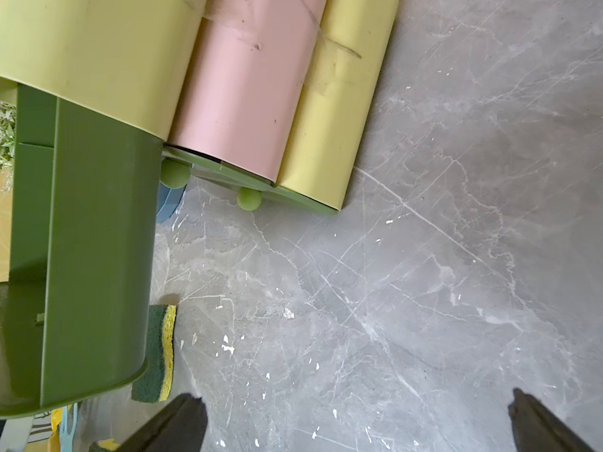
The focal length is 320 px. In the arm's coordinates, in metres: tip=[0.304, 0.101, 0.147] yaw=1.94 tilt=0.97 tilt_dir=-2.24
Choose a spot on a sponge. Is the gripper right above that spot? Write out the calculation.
Sponge: pixel (152, 385)
Where the gripper would land: (485, 378)
Error right in the picture ≈ -0.398 m
Error up in the picture ≈ -0.028 m
Picture right, in the arm's axes = (cos(yaw), sin(yaw)) = (cos(1.94), sin(1.94)) = (-0.361, 0.933)
Picture up, in the arm's axes = (-sin(yaw), cos(yaw)) = (-0.933, -0.361)
Move = error right × picture right + error up × picture up = -0.398 × (-0.361, 0.933) + (-0.028) × (-0.933, -0.361) = (0.170, -0.361) m
New position = tip + move = (0.304, 0.101) + (0.170, -0.361) = (0.474, -0.260) m
Distance to move = √(0.170² + (-0.361)²) = 0.399 m
Lined up (within 0.02 m)? 0.399 ≥ 0.02, so no
